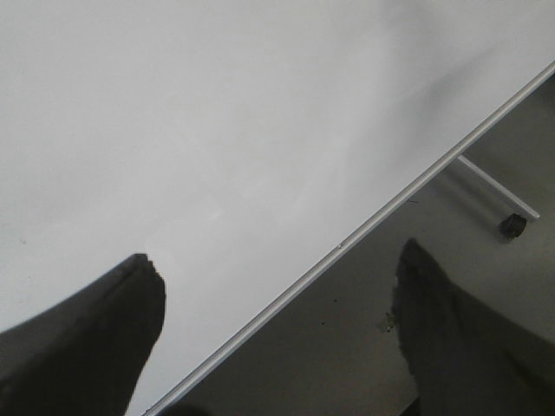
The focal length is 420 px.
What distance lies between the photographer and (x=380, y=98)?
17.95 inches

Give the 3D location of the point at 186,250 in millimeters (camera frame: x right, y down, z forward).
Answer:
(-83, 56, 388)

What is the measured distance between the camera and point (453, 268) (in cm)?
120.3

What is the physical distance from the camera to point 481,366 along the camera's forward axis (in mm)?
72

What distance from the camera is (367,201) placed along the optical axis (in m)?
0.501

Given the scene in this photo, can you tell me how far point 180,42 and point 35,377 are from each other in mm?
299

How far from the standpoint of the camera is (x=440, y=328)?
86 millimetres

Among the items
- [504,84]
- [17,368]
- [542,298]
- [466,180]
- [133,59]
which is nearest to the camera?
[17,368]

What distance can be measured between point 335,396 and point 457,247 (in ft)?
1.762

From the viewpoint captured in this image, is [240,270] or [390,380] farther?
[390,380]

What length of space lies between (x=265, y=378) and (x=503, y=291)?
0.680 m

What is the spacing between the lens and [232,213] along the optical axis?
402mm

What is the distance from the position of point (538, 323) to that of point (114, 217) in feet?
3.848

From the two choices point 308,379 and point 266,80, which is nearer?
point 266,80

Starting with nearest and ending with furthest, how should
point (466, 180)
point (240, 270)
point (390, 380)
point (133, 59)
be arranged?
point (133, 59)
point (240, 270)
point (390, 380)
point (466, 180)

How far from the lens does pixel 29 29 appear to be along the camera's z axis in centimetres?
27.2

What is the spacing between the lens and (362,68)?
42.8 centimetres

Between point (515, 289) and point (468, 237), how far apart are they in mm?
177

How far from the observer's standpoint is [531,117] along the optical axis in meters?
1.445

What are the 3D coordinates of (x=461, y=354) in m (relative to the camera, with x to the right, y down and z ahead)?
(0.033, 0.030, 0.078)

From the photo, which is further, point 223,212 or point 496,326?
point 223,212

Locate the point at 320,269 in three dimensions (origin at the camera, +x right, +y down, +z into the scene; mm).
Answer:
(49, 94, 493)

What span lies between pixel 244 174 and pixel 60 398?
1.080 ft
